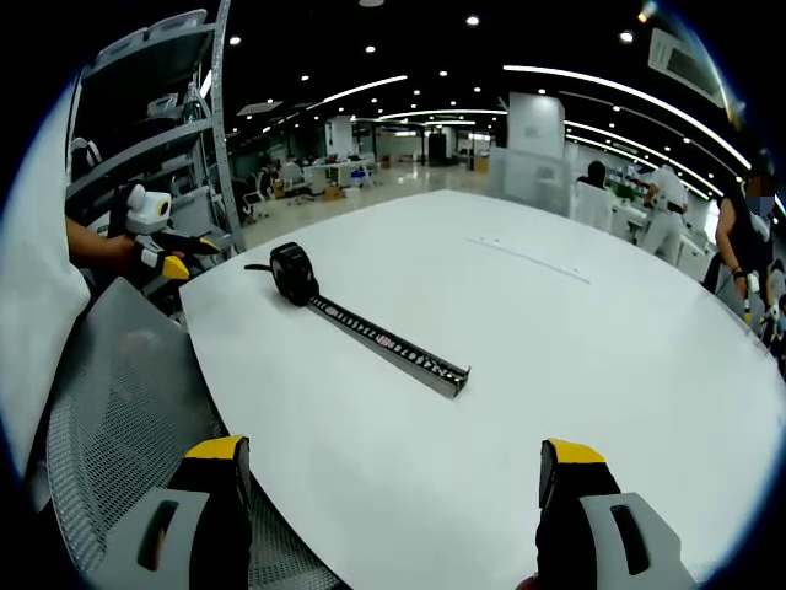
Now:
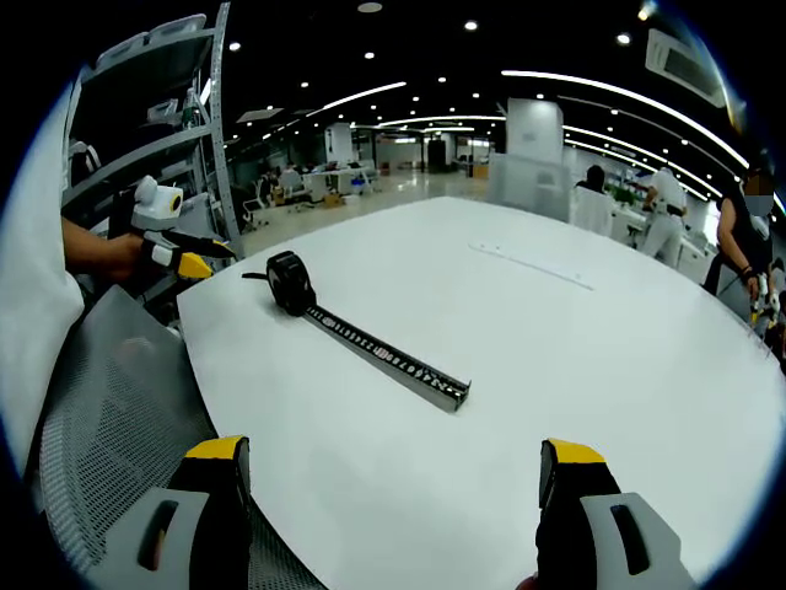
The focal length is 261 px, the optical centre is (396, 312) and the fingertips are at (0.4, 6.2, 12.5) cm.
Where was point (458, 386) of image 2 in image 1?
[457, 372]
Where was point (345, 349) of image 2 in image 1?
[348, 337]
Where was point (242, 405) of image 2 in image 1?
[246, 395]
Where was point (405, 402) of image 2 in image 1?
[406, 390]
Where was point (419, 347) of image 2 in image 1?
[421, 336]
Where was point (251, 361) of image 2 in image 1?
[254, 352]
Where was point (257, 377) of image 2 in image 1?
[261, 367]
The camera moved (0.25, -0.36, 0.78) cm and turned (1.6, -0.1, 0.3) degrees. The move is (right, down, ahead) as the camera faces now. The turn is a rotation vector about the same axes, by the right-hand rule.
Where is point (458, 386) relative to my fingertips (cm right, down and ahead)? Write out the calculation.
Match in image 1: (457, 372)
Lens distortion: small
Corrected for the turn = (457, 372) rotated by (-1.6, 0.1, -0.3) degrees = (458, 379)
Shift in y = 379 - 386 = -7 px, too small to triangulate
Depth by eye ≈ 23.2 cm
Right of the camera ≈ 5.8 cm
Down from the camera ≈ 6.9 cm
From the fingertips = (right, down, depth) - fingertips = (5.8, 6.9, 23.2) - (0.4, 6.2, 12.5) = (5.4, 0.7, 10.7) cm
Would closing now pinch that exact spot? no
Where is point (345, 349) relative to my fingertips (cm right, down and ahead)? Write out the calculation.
Match in image 1: (348, 337)
Lens distortion: small
Corrected for the turn = (348, 337) rotated by (-1.6, 0.1, -0.3) degrees = (348, 345)
Shift in y = 345 - 349 = -4 px, too small to triangulate
Depth by eye ≈ 29.5 cm
Right of the camera = (x - centre x) · depth / focal length = (345 - 396) · 29.5 / 261 = -5.8 cm
Down from the camera = (y - centre y) · depth / focal length = (349 - 312) · 29.5 / 261 = 4.2 cm
From the fingertips = (right, down, depth) - fingertips = (-5.8, 4.2, 29.5) - (0.4, 6.2, 12.5) = (-6.2, -2.0, 17.0) cm
Would closing now pinch that exact spot? no
